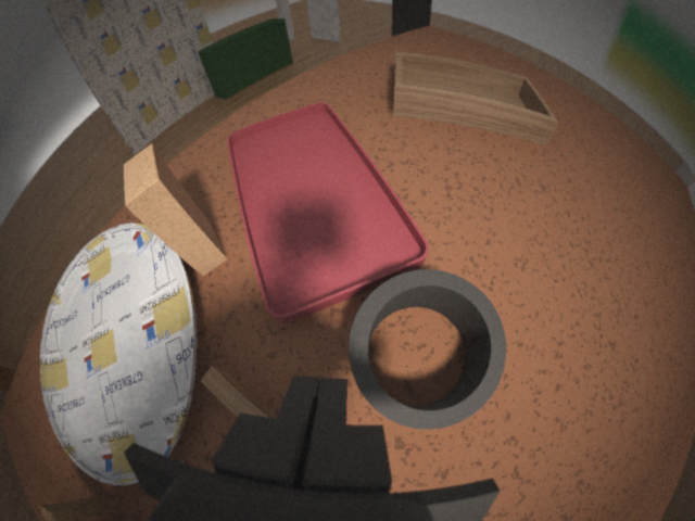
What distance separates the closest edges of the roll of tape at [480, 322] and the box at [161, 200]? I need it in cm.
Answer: 13.5 cm
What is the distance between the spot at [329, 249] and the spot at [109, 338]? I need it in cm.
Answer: 25.2 cm
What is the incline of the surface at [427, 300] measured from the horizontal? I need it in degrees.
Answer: 90 degrees
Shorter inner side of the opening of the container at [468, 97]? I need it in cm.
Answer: 11.9 cm
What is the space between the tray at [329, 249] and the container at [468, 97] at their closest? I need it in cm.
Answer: 7.3 cm
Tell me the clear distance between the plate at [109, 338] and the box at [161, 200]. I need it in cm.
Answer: 0.7 cm
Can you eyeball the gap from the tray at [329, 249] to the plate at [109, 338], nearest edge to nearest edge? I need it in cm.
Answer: 5.8 cm
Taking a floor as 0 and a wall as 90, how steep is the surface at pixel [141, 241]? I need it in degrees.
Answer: 28 degrees
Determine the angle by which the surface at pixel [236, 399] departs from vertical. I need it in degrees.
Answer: 89 degrees
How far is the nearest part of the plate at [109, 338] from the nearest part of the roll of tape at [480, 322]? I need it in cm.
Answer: 11.7 cm
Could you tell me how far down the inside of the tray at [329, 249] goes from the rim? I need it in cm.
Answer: 1.4 cm
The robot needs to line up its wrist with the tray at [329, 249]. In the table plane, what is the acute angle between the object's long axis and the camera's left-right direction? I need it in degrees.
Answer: 67 degrees
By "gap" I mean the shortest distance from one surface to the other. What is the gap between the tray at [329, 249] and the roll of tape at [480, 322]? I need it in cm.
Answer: 1.4 cm
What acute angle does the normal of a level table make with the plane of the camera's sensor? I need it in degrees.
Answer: 64 degrees
